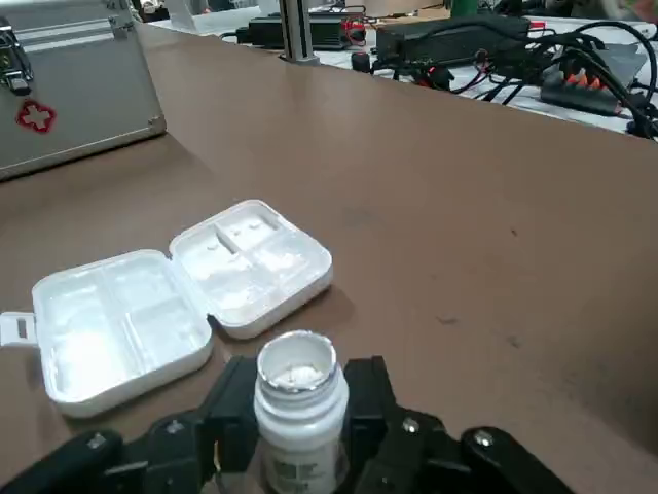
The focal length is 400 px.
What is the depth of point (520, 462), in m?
0.087
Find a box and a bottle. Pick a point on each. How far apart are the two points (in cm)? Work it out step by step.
Box: pixel (78, 97), depth ≈ 41.3 cm
Bottle: pixel (302, 393), depth ≈ 10.9 cm
Difference across the image ≈ 32.6 cm
Depth difference = 41.3 − 10.9 = 30.4 cm
Distance = √(difference across the image² + depth difference²) = √(32.6² + 30.4²) = 44.6 cm
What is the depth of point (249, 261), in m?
0.246
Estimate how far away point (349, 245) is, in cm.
28.4
